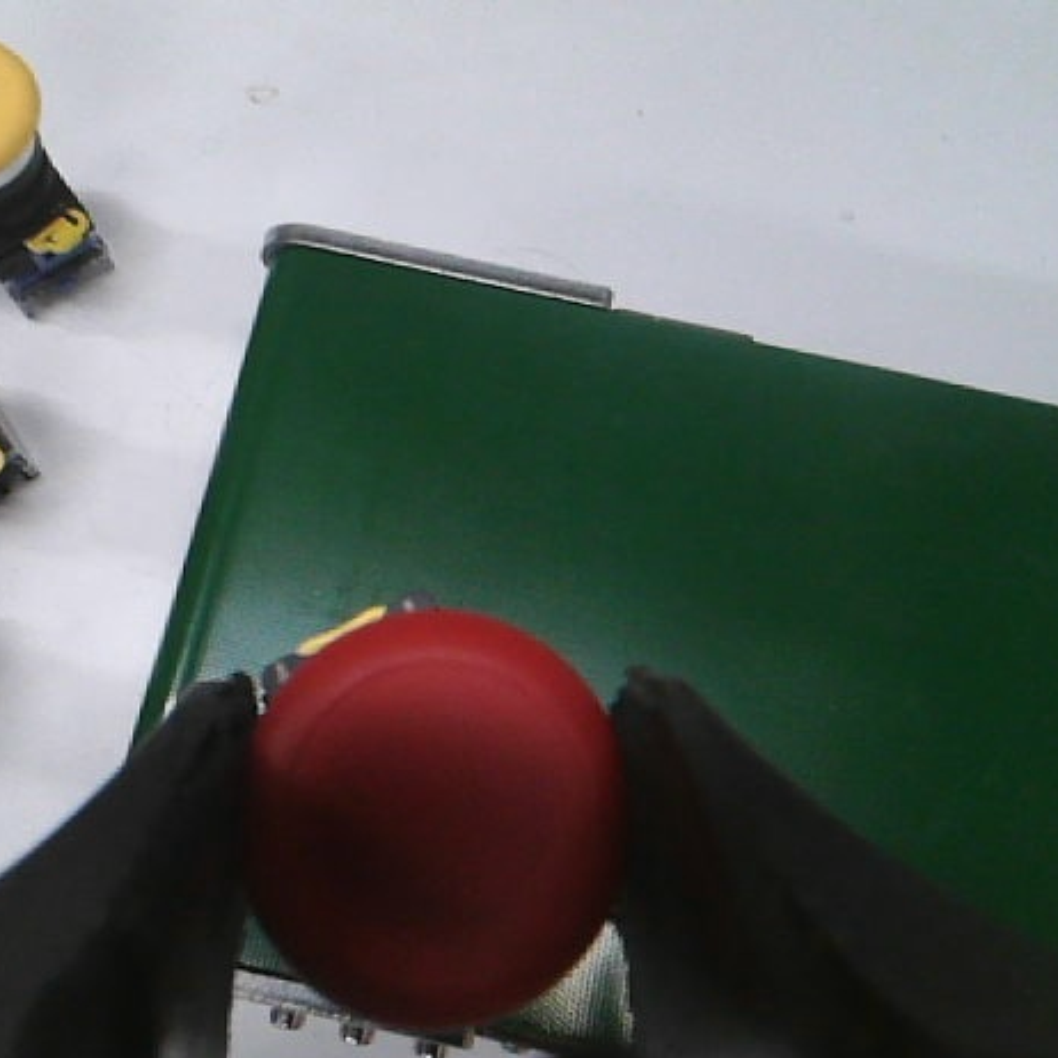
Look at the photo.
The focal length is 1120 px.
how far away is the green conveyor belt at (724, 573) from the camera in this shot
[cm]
About 24.0 cm from the camera.

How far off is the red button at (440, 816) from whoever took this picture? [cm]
The red button at (440, 816) sits about 10.7 cm away.

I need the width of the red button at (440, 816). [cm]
Just about 3.6 cm.

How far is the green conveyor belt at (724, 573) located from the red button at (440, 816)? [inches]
They're about 5.8 in apart.

